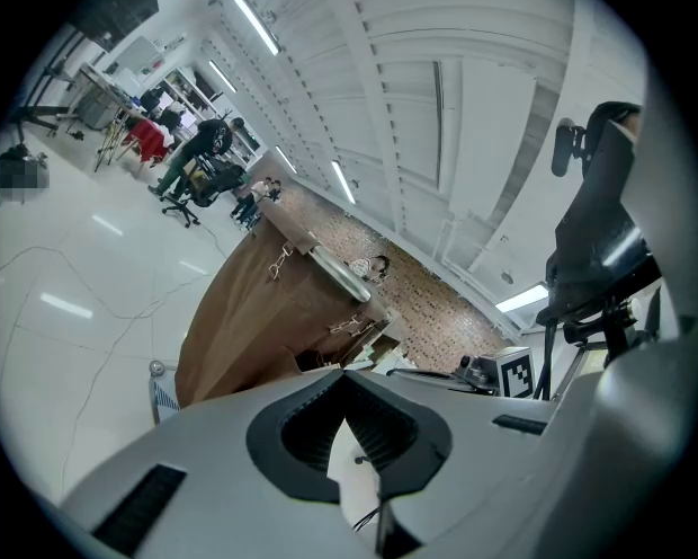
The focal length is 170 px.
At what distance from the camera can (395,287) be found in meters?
3.387

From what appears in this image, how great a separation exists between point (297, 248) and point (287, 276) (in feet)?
0.161

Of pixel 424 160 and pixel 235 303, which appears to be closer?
pixel 235 303

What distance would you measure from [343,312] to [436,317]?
129.29 inches

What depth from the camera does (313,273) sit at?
9.77 inches

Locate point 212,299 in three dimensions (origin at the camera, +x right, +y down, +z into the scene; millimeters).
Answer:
(-370, 53, 385)

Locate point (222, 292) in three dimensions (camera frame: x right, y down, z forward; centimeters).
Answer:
(-32.0, 3.3, 37.1)

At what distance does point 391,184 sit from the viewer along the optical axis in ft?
8.550

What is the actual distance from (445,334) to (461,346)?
402 mm

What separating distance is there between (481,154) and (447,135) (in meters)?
0.423

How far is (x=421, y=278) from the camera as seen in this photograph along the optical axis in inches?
130.16

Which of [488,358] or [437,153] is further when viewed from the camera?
[437,153]

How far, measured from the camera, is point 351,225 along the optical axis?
153.71 inches

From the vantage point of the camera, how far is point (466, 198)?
1.642 metres

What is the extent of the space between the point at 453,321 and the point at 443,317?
219mm

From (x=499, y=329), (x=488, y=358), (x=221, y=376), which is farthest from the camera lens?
(x=499, y=329)

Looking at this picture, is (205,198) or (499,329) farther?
(499,329)

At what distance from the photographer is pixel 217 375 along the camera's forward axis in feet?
0.816

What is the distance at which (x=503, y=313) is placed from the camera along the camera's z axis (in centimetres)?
264.6

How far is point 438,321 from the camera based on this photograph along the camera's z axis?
298.6 centimetres

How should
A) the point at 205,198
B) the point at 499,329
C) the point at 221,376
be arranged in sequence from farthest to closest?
the point at 499,329
the point at 205,198
the point at 221,376

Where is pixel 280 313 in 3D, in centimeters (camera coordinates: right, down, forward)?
(-10.6, 5.4, 25.1)

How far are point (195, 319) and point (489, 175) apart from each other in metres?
2.286
